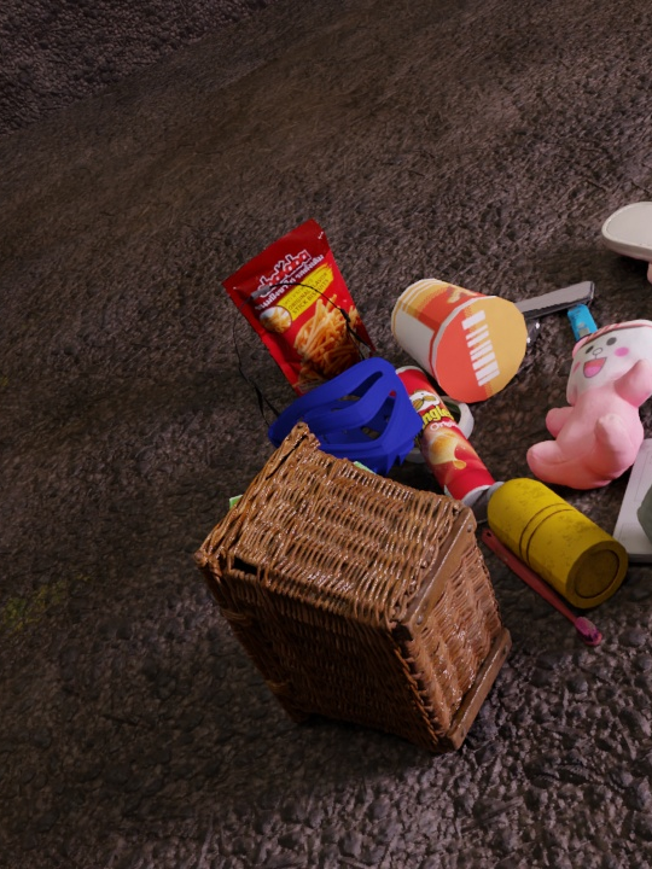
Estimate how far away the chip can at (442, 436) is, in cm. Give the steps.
Edge pixels: (397, 374), (486, 508)
Real size across the line of sight ~ 17.2 cm
Size in pixels = sqrt((486 - 397)**2 + (508 - 374)**2) = 161 px
Focal length ~ 1110 px
Depth = focal length * real size / size in pixels = 1110 * 17.2 / 161 = 118.6 cm
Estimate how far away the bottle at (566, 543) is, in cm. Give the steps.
Edge pixels: (496, 488), (616, 592)
Real size across the line of sight ~ 14.9 cm
Size in pixels = sqrt((616 - 496)**2 + (592 - 488)**2) = 159 px
Depth = focal length * real size / size in pixels = 1110 * 14.9 / 159 = 104.0 cm
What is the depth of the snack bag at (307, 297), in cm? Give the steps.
Edge pixels: (267, 247), (347, 368)
Real size across the line of sight ~ 17.9 cm
Size in pixels = sqrt((347 - 267)**2 + (368 - 247)**2) = 145 px
Depth = focal length * real size / size in pixels = 1110 * 17.9 / 145 = 137.0 cm
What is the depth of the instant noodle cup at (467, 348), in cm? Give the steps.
Edge pixels: (393, 334), (527, 334)
Real size across the line of sight ~ 15.6 cm
Size in pixels = 527 - 393 = 134 px
Depth = focal length * real size / size in pixels = 1110 * 15.6 / 134 = 129.2 cm
